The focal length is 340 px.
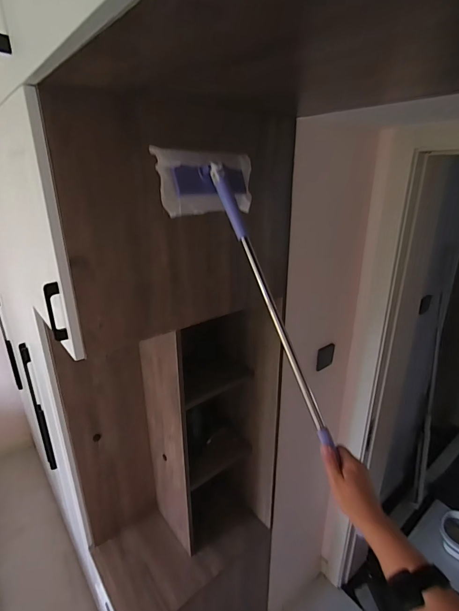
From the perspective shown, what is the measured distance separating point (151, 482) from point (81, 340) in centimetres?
97.4

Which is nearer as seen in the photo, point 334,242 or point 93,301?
point 93,301

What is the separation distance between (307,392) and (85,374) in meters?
0.77

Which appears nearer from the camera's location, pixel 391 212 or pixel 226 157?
pixel 226 157

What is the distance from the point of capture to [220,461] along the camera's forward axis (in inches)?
51.88

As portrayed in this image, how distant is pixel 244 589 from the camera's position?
4.433 feet

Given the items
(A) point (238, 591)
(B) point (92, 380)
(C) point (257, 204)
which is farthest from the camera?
(A) point (238, 591)

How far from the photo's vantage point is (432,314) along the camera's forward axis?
1.85 meters

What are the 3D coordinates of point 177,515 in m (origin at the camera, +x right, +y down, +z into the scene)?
(-0.193, 0.784, 1.275)

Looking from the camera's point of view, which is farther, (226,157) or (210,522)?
(210,522)

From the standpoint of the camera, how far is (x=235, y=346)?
3.854 ft

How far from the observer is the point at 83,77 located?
509mm

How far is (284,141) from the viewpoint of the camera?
81.8 centimetres

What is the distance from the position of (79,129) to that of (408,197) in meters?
0.96

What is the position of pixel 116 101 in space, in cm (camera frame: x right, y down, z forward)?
(-18.3, -33.1, 55.5)

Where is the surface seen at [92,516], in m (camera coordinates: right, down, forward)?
(-0.505, 0.780, 1.263)

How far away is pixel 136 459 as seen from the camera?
1.31m

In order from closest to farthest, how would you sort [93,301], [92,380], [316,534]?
[93,301], [92,380], [316,534]

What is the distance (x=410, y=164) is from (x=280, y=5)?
0.60 m

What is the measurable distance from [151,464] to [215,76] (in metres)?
1.31

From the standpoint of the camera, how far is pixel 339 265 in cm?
128.4

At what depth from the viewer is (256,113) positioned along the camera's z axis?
29.37 inches

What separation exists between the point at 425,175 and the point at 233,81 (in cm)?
69.9
